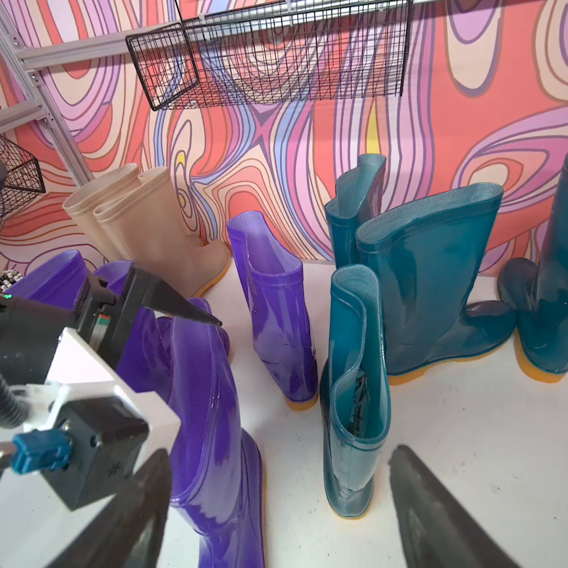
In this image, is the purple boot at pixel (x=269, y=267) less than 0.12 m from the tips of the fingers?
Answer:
no
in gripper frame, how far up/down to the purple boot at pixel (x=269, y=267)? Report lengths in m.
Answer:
0.052 m down
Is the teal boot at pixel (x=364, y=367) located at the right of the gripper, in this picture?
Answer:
yes
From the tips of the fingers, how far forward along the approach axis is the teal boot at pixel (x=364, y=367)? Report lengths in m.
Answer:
approx. 0.136 m
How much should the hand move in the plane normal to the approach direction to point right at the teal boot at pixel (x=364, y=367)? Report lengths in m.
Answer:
0.062 m right and 0.080 m down
